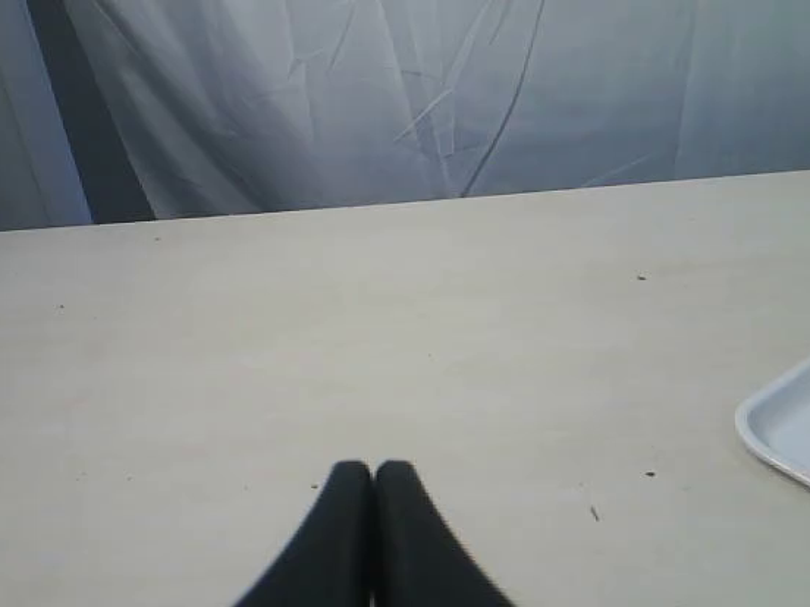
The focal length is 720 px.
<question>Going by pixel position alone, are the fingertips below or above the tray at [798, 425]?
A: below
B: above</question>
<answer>A: below</answer>
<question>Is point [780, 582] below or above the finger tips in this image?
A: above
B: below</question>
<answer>B: below</answer>
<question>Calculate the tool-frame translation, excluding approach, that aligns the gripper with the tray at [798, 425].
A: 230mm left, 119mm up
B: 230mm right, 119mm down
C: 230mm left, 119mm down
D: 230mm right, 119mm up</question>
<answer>B: 230mm right, 119mm down</answer>
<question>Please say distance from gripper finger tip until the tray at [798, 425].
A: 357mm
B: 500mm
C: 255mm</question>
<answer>A: 357mm</answer>
